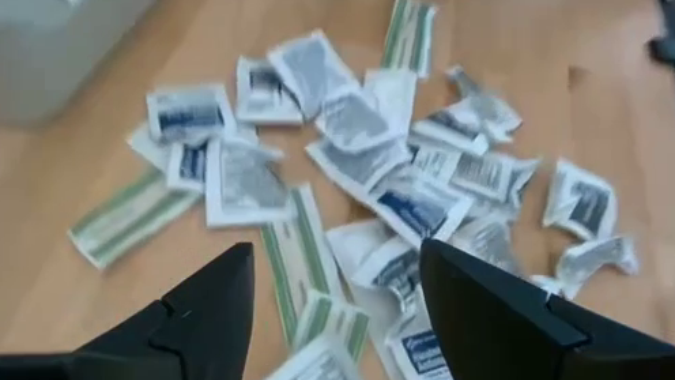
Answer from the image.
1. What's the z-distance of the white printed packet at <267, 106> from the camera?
273mm.
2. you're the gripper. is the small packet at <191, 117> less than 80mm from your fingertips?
No.
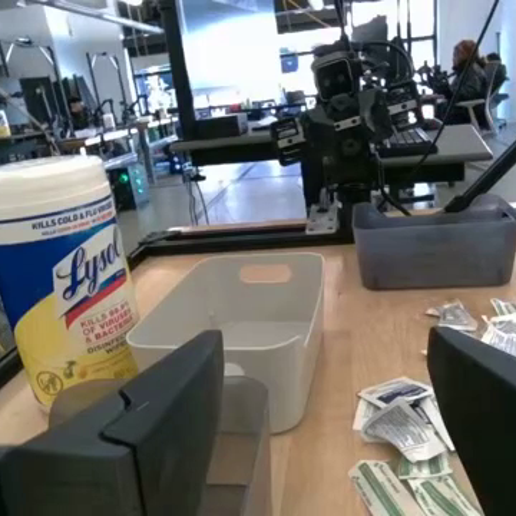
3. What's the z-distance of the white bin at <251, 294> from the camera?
514mm.
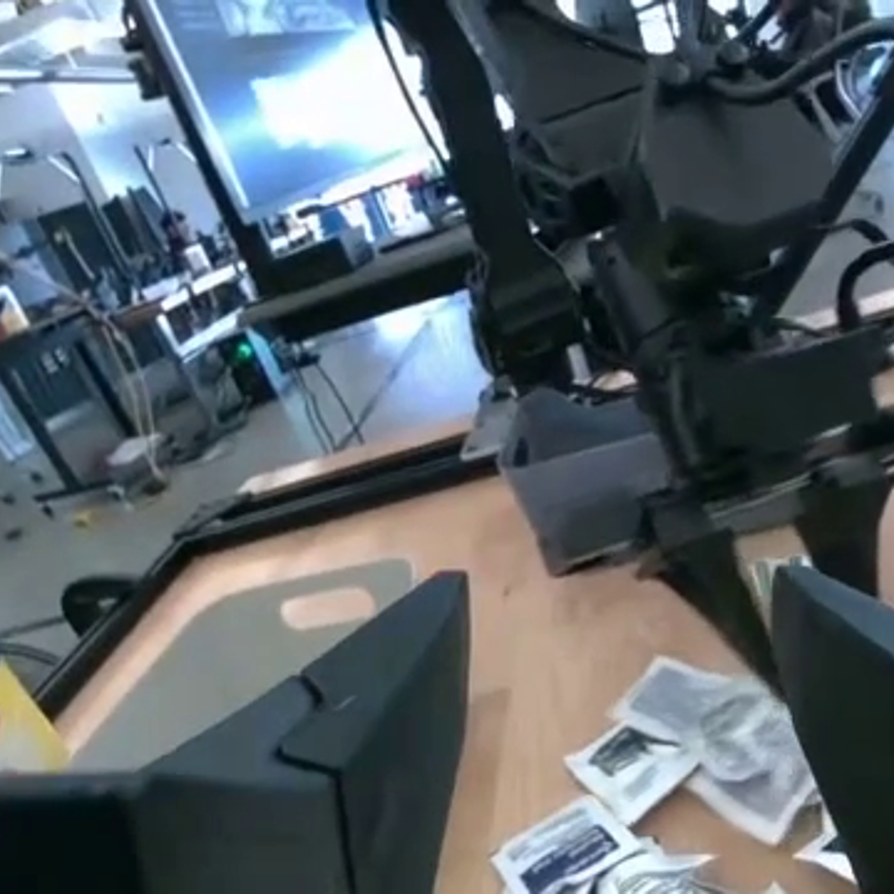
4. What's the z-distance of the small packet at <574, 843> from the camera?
313mm.
